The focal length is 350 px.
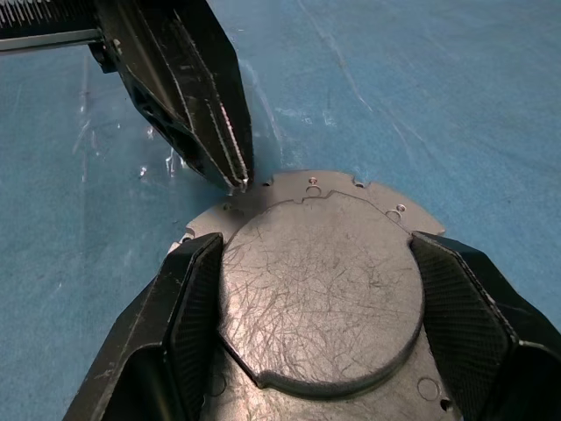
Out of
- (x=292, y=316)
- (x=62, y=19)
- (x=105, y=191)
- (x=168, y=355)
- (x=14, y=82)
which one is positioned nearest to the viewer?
(x=168, y=355)

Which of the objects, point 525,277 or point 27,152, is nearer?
point 525,277

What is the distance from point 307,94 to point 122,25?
0.452 ft

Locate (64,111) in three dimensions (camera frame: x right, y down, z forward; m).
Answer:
(-0.135, -0.064, 0.218)

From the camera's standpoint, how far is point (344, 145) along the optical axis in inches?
7.38

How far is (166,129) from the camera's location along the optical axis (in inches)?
3.76

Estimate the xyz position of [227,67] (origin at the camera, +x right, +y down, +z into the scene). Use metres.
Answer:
(-0.014, -0.041, 0.097)

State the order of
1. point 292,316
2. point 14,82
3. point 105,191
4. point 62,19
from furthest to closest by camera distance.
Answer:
1. point 14,82
2. point 105,191
3. point 62,19
4. point 292,316

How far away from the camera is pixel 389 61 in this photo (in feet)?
0.758

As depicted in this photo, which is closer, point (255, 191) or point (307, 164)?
point (255, 191)

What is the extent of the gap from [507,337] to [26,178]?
21.9cm

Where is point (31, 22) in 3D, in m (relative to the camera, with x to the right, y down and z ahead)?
(-0.073, -0.056, 0.102)

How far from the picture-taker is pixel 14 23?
3.93 inches

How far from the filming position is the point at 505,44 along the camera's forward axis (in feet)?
0.772

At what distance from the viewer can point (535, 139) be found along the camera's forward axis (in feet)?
0.597

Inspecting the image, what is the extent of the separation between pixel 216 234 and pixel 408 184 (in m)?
0.109

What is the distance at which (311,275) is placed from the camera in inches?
3.55

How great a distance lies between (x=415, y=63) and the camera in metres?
0.228

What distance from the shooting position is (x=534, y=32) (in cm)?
24.1

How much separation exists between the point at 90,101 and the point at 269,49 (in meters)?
0.126

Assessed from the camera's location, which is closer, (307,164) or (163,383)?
(163,383)

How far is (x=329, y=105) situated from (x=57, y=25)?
0.143m

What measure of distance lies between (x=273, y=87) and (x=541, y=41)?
18.6 cm
